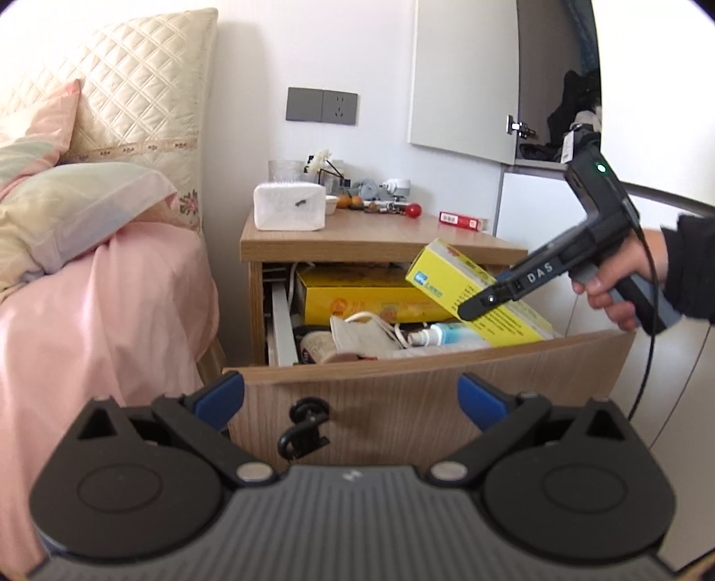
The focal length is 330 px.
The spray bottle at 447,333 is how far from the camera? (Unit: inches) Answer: 16.7
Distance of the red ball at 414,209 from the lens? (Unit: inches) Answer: 25.3
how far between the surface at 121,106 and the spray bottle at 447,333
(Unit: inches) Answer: 29.2
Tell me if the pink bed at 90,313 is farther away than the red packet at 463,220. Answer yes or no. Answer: no
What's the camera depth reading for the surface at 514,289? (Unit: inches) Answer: 9.8
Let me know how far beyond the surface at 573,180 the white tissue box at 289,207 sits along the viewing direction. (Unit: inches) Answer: 6.4
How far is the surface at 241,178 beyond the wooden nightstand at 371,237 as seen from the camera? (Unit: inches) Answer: 12.6
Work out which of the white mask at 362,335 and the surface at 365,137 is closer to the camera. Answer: white mask at 362,335
